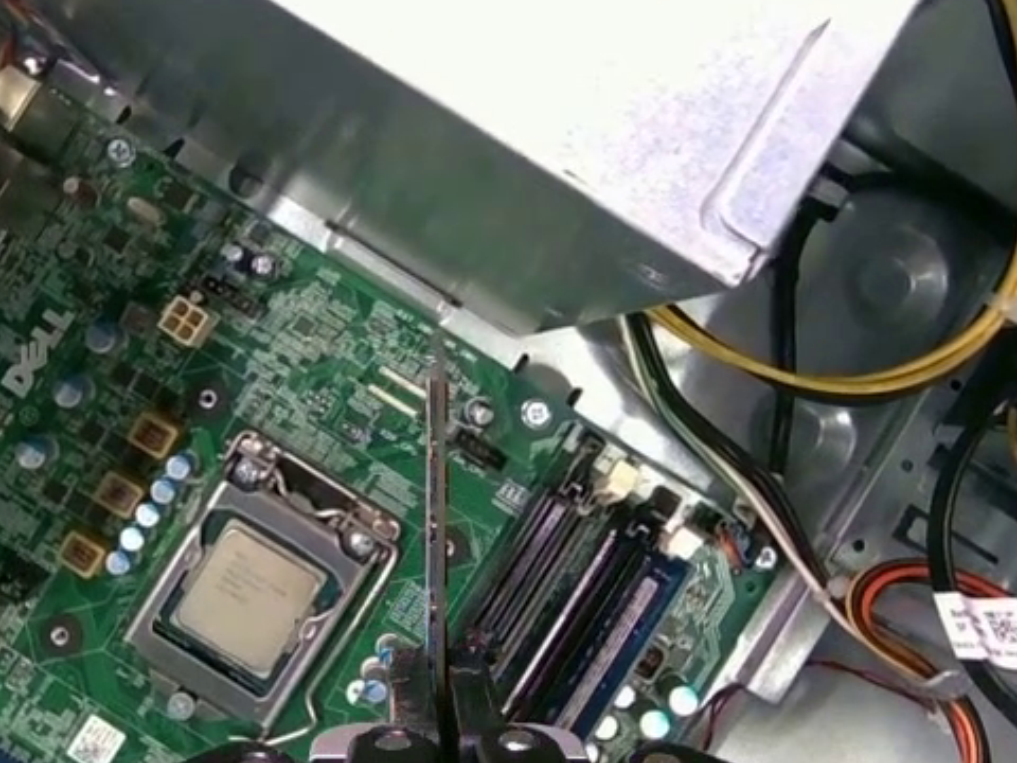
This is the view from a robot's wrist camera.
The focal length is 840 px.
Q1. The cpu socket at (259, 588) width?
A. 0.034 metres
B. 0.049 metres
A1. B.

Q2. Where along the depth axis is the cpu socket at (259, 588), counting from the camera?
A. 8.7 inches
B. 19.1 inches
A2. A.

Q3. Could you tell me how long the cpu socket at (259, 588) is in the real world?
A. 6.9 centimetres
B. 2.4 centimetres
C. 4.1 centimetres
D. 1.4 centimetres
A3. A.

